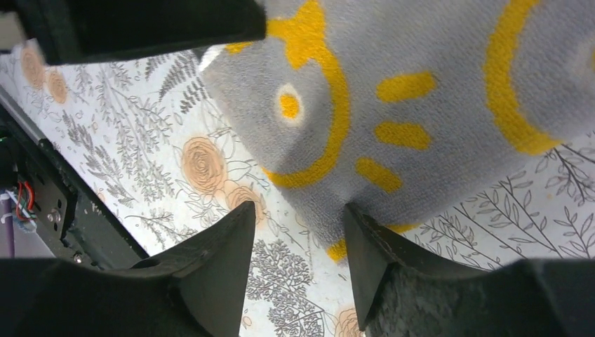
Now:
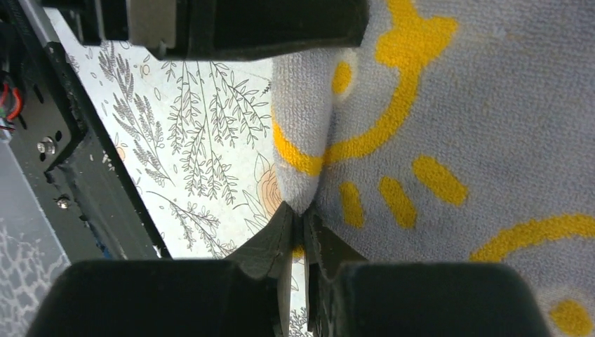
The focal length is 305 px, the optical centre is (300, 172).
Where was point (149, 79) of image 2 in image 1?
[99, 131]
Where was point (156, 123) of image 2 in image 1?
[113, 160]
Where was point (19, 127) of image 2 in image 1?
[36, 211]
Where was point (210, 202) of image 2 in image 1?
[161, 202]
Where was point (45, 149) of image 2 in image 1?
[53, 218]
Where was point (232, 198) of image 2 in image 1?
[172, 190]
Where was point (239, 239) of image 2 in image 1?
[188, 220]
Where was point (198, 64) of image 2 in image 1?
[120, 104]
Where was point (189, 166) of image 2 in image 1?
[140, 181]
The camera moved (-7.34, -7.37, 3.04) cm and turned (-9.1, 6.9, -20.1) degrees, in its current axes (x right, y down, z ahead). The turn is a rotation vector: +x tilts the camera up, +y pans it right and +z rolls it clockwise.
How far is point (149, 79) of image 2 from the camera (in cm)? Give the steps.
Same point in image 1: (99, 131)
Lens distortion: small
Without the rotation = (99, 131) rotated by (9.1, -6.9, 20.1) degrees = (69, -10)
Disparity in y = -10 - 79 = -89 px
Pixels from centre = -10 - 172 = -182 px
Depth = (focal length × move down - pixels from centre × move ahead) / disparity = (305 × (-7.37) - (-182) × 3.04) / (-89) = (-2247.85 - (-553.28)) / (-89) = -1694.57 / (-89) = 19.0 cm
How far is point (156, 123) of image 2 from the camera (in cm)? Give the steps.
Same point in image 1: (113, 160)
Lens distortion: small
Without the rotation = (113, 160) rotated by (9.1, -6.9, 20.1) degrees = (77, 29)
Disparity in y = 29 - 123 = -94 px
Pixels from centre = 29 - 172 = -143 px
Depth = (focal length × move down - pixels from centre × move ahead) / disparity = (305 × (-7.37) - (-143) × 3.04) / (-94) = (-2247.85 - (-434.72)) / (-94) = -1813.13 / (-94) = 19.3 cm
